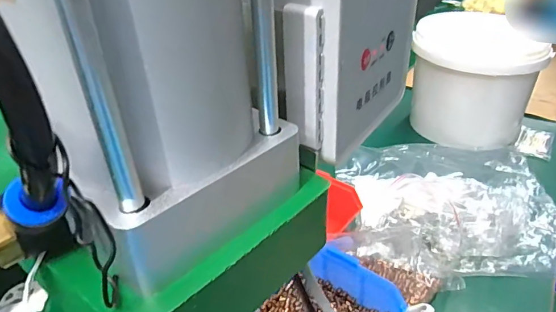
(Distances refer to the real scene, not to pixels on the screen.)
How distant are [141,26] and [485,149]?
2.417ft

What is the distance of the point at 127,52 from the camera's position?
110mm

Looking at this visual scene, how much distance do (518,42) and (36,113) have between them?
77.1 centimetres

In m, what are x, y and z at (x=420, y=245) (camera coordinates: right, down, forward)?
(0.178, 0.112, 0.511)

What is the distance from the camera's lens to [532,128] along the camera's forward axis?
78.3 cm

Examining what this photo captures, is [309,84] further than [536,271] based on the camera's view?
No

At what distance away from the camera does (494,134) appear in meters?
0.73

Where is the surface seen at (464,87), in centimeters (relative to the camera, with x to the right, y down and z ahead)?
(30.7, -11.2, 67.8)

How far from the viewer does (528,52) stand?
66.7 centimetres

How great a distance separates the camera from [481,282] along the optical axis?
48.4cm

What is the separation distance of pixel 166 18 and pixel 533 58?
70.9cm

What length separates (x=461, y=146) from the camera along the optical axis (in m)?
0.73

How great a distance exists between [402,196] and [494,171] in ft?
0.69

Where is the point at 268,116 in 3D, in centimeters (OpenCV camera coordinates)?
(-0.3, -1.4, 15.4)

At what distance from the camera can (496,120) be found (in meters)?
0.71

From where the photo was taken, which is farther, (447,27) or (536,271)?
(447,27)

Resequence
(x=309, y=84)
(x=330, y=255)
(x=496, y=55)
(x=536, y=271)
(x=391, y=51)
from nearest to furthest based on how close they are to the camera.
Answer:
1. (x=309, y=84)
2. (x=391, y=51)
3. (x=330, y=255)
4. (x=536, y=271)
5. (x=496, y=55)

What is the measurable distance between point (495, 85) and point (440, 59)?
0.10m

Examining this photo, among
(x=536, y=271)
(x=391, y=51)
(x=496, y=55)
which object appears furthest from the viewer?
(x=496, y=55)

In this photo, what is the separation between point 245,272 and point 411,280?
1.281ft

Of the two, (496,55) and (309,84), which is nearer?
(309,84)

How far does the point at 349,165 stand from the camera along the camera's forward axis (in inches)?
27.18

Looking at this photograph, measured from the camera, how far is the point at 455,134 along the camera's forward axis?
0.73m
